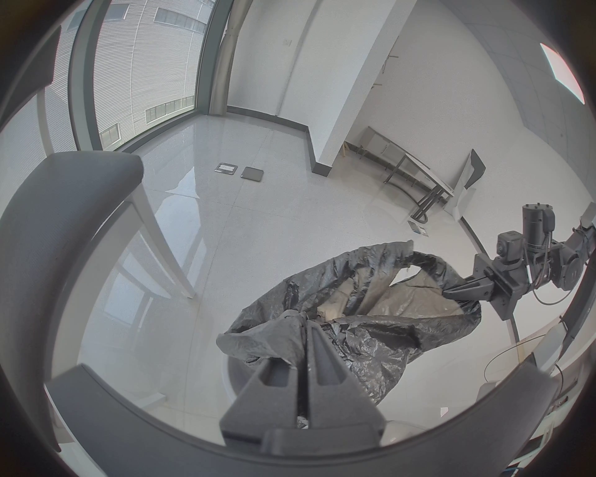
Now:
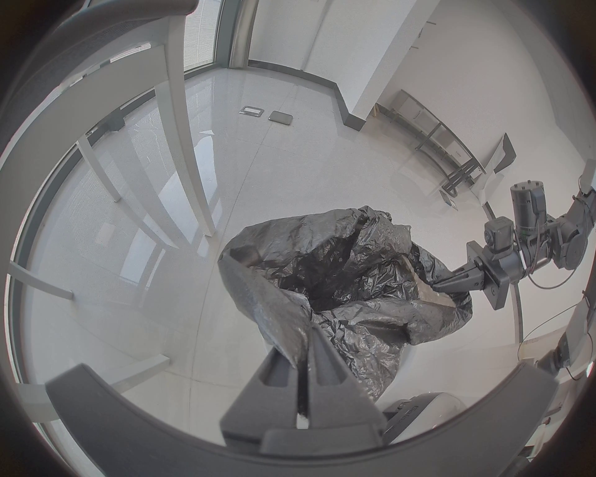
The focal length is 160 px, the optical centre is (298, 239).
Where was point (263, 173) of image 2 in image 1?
[235, 236]
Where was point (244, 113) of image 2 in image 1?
[219, 171]
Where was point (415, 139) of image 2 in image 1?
[384, 171]
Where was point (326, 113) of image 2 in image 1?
[296, 162]
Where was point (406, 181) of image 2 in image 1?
[372, 220]
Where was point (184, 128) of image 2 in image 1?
[162, 243]
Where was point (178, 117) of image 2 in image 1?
[156, 238]
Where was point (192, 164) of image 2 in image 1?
[172, 259]
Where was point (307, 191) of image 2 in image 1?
[273, 250]
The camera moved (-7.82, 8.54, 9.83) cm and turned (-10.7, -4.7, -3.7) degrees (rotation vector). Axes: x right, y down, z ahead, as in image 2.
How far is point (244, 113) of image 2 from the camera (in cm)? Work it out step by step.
Same point in image 1: (219, 171)
Lens distortion: too large to triangulate
Depth ~ 69.1 cm
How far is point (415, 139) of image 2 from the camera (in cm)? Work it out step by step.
Same point in image 1: (384, 171)
Lens distortion: too large to triangulate
Depth ~ 162.4 cm
